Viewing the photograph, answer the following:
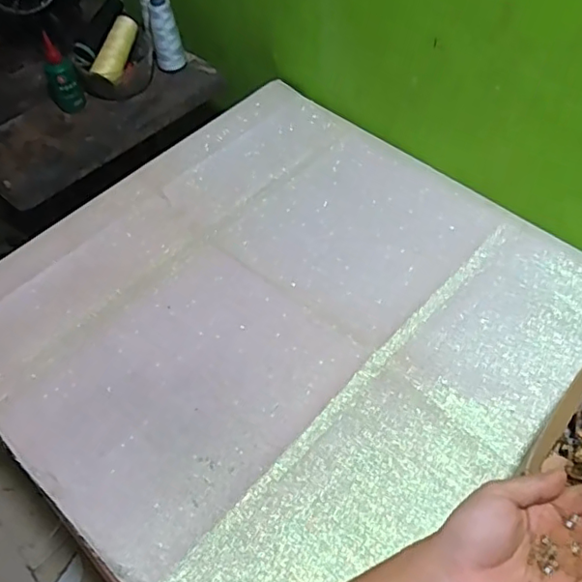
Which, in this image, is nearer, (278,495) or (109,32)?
(278,495)

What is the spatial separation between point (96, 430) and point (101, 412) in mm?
20

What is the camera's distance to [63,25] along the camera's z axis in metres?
0.967

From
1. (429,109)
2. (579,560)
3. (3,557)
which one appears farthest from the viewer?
(3,557)

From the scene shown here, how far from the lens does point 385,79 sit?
2.527ft

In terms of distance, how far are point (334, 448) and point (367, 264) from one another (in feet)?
0.781

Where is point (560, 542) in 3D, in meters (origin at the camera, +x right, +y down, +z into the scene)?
(0.162, 0.151, 0.348)

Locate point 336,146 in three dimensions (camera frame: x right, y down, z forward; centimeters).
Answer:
(6.5, -20.6, 82.0)

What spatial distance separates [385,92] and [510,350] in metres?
0.387

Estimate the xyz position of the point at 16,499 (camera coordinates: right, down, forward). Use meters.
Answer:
(-0.618, 0.470, 1.297)

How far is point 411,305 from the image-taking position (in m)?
0.664

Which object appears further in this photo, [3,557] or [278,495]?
[3,557]

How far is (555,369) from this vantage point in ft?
1.975

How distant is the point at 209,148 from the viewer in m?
0.819

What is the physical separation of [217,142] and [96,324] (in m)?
0.322

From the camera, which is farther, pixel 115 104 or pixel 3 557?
pixel 3 557

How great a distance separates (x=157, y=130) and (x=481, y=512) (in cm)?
76.1

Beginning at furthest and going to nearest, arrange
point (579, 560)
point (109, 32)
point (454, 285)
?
point (109, 32)
point (454, 285)
point (579, 560)

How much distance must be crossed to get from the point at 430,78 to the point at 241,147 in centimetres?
27.4

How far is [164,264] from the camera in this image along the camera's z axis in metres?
0.714

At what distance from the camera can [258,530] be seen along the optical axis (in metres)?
0.528

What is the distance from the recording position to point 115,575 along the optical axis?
0.504 m

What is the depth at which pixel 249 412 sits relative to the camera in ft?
1.953
